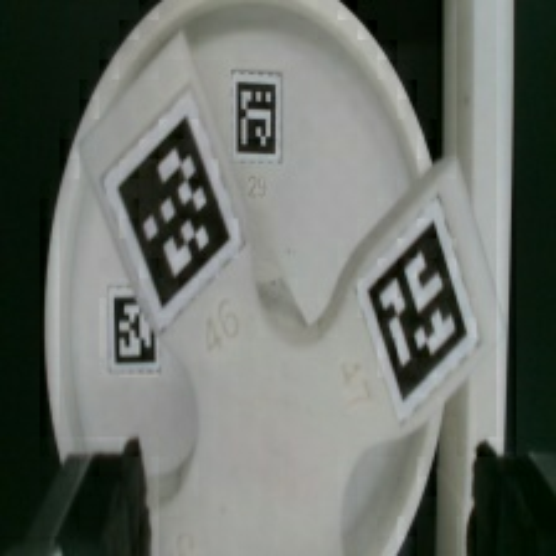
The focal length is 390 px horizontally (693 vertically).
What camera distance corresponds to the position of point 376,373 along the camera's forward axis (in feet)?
0.341

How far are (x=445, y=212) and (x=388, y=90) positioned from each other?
0.105 meters

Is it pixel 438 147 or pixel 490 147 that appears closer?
pixel 490 147

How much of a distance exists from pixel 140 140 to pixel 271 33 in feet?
0.392

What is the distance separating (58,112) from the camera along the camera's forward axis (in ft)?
0.650

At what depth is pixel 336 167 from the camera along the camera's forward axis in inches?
8.24

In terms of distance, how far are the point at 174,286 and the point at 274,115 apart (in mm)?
119

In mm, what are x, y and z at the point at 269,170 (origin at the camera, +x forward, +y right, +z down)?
(205, -7, -31)

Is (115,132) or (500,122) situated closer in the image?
(115,132)

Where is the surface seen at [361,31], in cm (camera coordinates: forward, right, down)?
(19.4, 3.9, -6.7)

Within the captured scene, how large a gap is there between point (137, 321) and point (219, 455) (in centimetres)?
11.8

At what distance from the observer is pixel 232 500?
0.103m

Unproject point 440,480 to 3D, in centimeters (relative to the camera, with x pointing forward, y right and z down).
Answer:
(22.2, 8.9, 6.6)

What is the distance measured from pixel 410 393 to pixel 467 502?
0.123m

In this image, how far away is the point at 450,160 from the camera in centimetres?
10.3

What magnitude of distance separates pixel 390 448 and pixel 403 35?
5.03 inches

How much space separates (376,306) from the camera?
10.2 centimetres

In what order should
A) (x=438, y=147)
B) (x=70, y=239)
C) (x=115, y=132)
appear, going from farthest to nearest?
(x=438, y=147)
(x=70, y=239)
(x=115, y=132)

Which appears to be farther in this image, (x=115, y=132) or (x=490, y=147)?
(x=490, y=147)

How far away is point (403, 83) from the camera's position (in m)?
0.213

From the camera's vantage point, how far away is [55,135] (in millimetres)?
199

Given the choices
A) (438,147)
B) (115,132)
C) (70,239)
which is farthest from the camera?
(438,147)

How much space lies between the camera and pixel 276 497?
0.104 m
